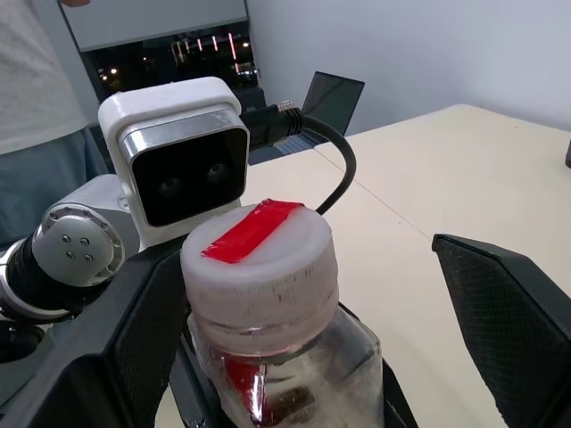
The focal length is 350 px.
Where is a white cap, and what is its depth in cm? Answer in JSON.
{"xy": [264, 303], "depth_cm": 7.1}
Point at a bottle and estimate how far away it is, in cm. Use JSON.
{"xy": [286, 358], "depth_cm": 7.8}
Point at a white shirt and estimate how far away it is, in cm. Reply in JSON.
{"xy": [40, 111], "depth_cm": 69.8}
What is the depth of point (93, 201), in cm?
19.8
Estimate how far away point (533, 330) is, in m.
0.063
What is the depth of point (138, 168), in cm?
10.1
